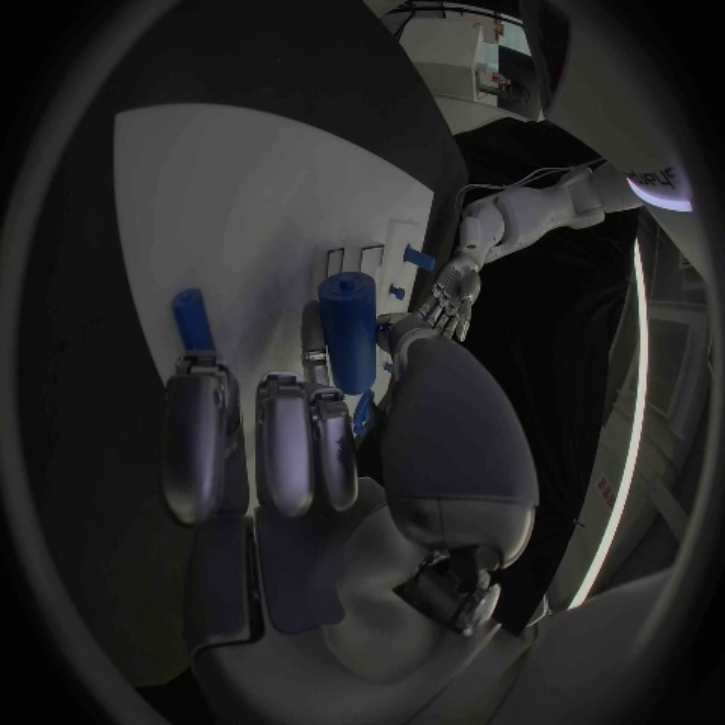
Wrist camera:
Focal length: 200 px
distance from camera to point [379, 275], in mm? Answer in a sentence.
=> In camera coordinates, point [379, 275] has a depth of 227 mm.
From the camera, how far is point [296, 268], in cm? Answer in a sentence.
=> The range from the camera to point [296, 268] is 13.0 cm.
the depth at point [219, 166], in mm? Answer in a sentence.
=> From the lens, point [219, 166] is about 64 mm away.
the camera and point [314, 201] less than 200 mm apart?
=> yes
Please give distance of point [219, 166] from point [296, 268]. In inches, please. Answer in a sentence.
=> Point [219, 166] and point [296, 268] are 2.8 in apart.
